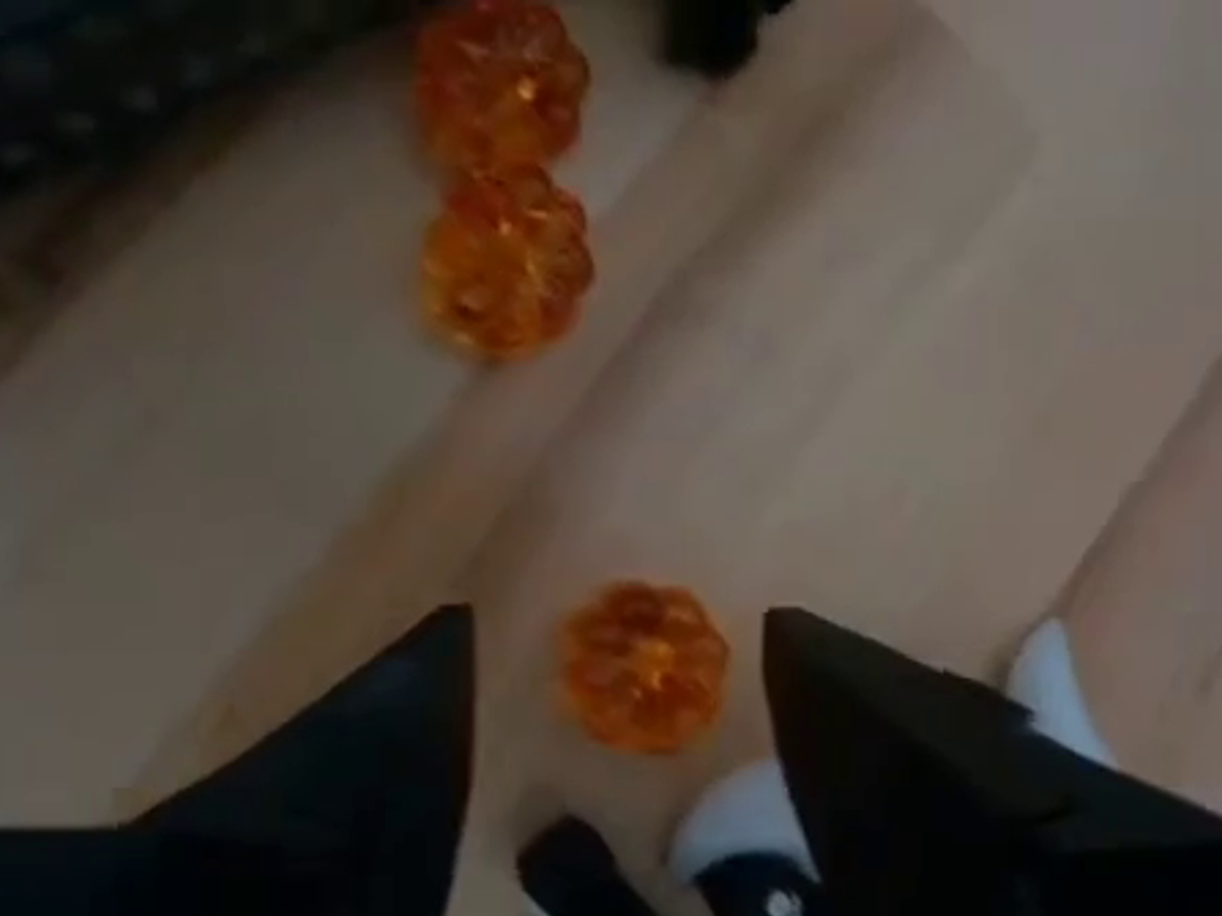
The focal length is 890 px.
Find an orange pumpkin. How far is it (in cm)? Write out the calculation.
Pixel: (643, 665)
Endpoints: (643, 583), (643, 753)
Size in pixels = 753 - 583 = 170 px
Real size ≈ 2.3 cm
Depth = focal length × real size / size in pixels = 890 × 2.3 / 170 = 12.0 cm
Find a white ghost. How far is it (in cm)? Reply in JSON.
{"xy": [750, 818], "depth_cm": 12.3}
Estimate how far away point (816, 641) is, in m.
0.095
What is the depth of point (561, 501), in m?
0.124
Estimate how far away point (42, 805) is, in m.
0.110
